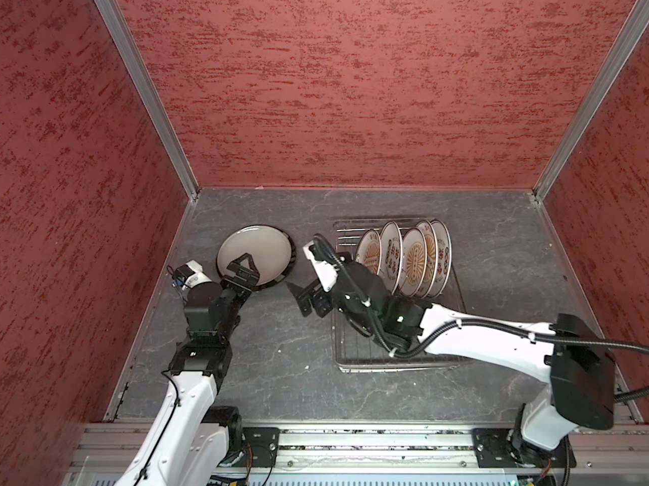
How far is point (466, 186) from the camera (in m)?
1.27
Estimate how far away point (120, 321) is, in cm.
88.9
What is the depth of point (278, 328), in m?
0.93
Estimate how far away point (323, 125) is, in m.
1.08
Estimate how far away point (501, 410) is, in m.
0.81
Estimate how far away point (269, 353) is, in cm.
88.8
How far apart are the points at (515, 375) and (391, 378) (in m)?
0.29
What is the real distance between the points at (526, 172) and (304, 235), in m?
0.79
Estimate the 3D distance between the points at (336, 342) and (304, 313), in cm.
25.1
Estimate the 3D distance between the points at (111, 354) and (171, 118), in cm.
65.8
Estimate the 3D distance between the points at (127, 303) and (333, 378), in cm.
55.2
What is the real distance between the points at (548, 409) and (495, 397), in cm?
30.9
